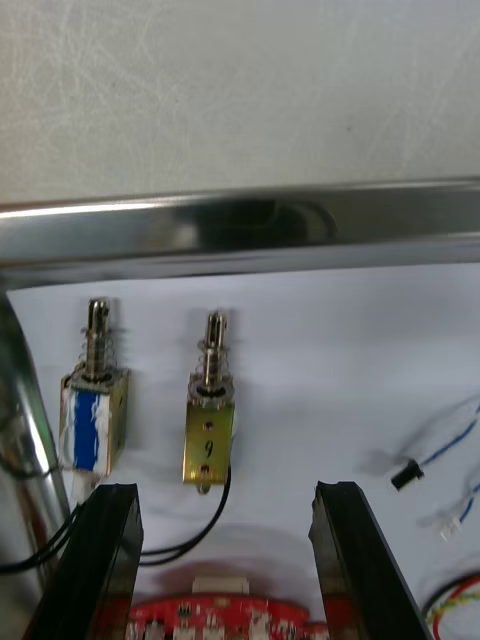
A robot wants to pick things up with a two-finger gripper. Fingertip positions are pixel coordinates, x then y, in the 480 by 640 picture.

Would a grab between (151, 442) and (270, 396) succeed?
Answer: Yes

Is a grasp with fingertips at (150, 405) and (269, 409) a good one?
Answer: Yes

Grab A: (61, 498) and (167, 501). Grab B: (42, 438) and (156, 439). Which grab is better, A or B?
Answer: B

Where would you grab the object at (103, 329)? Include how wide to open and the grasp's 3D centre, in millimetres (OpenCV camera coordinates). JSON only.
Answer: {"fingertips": [[31, 399], [157, 383]], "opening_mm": 38, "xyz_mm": [-41, 24, 117]}

